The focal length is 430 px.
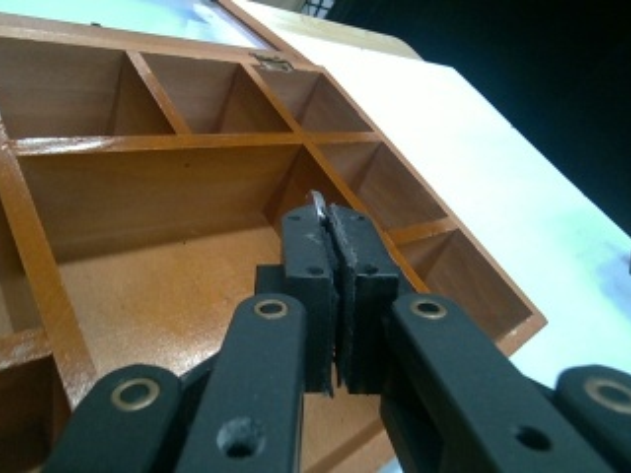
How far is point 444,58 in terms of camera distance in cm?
122.3

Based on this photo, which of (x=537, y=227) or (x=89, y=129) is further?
(x=537, y=227)

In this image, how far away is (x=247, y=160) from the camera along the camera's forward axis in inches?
7.37

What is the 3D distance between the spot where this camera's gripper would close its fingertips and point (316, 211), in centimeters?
1.0

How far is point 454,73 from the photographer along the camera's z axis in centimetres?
60.8

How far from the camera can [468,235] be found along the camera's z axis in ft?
0.730

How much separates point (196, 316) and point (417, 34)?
1.314m

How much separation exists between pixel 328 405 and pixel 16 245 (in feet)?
0.426

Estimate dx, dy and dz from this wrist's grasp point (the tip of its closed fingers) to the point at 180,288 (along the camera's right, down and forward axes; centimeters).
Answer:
(-5.7, 2.0, 6.4)

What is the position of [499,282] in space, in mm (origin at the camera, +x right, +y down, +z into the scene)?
(88, 22, 213)

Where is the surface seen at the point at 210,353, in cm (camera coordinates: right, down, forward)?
(-4.2, 4.6, 16.5)

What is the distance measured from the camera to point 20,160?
0.121m

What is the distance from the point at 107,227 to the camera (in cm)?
16.8

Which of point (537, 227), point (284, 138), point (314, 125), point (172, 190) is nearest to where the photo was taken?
point (172, 190)

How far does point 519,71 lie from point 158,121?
1136mm

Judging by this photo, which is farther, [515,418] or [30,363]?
[30,363]

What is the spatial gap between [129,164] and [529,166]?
46.7 centimetres

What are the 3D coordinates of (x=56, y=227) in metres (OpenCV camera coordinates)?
(-0.097, -0.003, 0.151)

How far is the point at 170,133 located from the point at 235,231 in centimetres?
6.4

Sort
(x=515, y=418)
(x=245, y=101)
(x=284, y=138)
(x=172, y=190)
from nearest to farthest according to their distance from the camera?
(x=515, y=418) < (x=172, y=190) < (x=284, y=138) < (x=245, y=101)

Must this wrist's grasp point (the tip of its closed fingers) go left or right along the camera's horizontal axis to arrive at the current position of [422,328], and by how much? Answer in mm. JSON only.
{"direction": "right", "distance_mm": 17}

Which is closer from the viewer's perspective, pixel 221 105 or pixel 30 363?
pixel 30 363

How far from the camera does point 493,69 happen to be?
3.720 ft

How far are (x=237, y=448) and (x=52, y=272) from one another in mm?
80

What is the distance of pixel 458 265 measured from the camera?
22.7 cm

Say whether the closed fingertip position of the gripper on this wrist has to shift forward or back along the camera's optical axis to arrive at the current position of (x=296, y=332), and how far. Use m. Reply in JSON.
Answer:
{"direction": "back", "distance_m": 0.045}

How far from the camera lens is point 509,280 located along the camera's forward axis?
0.699 ft
